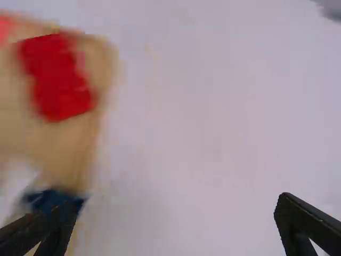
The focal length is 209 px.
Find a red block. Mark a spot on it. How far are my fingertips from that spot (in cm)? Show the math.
Where the fingertips would meet: pixel (176, 205), depth ≈ 9.5 cm
Red block: pixel (59, 80), depth ≈ 22.6 cm
Ahead = object depth − fingertip depth = 22.6 − 9.5 = 13.1 cm
Right of the fingertips ≈ -12.7 cm
Down from the fingertips ≈ -8.9 cm
Total distance = √(ahead² + right² + down²) = √(13.1² + (-12.7)² + (-8.9)²) = 20.3 cm
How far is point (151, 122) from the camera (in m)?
0.252
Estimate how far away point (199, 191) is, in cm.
24.3
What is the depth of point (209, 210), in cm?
24.0
